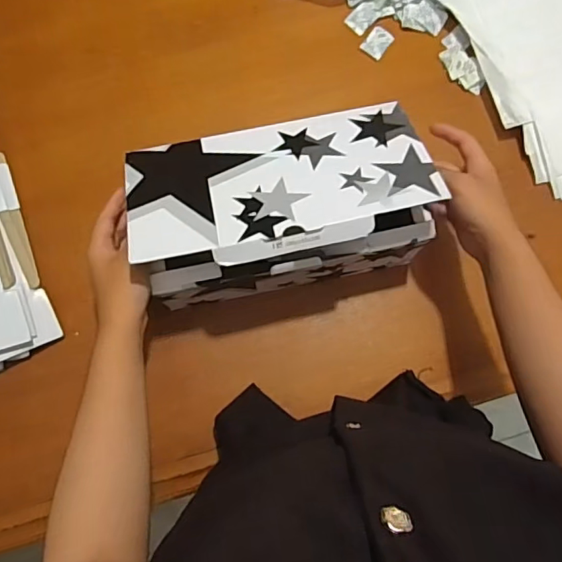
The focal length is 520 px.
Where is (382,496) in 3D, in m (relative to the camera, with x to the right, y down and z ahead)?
(0.050, 0.106, 0.255)

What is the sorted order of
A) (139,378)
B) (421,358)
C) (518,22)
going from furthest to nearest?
(518,22) > (421,358) > (139,378)

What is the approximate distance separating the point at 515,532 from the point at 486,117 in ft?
1.679

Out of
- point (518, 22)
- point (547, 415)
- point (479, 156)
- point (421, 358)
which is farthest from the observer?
point (518, 22)

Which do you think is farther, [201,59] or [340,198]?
[201,59]

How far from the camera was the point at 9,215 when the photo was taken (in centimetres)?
57.8

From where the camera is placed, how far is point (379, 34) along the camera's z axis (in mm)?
648

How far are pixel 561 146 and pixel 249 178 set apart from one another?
0.385m

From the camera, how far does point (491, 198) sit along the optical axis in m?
0.456

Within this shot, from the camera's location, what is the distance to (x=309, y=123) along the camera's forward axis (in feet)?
1.691

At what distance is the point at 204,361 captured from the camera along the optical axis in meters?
0.577

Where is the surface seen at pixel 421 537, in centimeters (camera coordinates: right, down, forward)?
(6.4, 11.7, 23.7)

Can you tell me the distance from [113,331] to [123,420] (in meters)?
0.075

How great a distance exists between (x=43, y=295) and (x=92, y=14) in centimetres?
35.6

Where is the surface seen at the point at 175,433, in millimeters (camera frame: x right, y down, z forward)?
(-114, 165, 561)

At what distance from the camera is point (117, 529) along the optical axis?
0.376 meters

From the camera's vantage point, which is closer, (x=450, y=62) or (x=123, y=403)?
(x=123, y=403)

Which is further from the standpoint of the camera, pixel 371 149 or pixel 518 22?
pixel 518 22

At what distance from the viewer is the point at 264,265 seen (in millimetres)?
487

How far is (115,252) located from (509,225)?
354mm

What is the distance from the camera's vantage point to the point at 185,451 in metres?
0.560

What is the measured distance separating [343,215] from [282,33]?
1.100ft

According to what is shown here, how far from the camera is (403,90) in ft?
2.089
